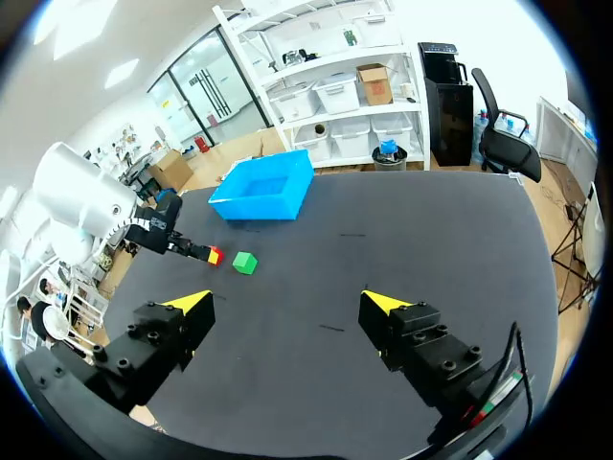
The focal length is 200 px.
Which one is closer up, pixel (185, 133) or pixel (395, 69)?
Going with pixel (395, 69).
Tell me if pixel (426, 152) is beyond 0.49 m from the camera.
Yes.
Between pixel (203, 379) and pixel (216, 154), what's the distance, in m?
approx 3.81 m
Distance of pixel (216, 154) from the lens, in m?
Maybe 3.46 m.
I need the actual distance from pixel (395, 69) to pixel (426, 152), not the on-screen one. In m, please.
0.76 m or so.
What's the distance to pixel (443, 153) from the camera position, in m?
Close to 1.23 m.
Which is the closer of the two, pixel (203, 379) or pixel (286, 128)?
It looks like pixel (203, 379) is nearer.
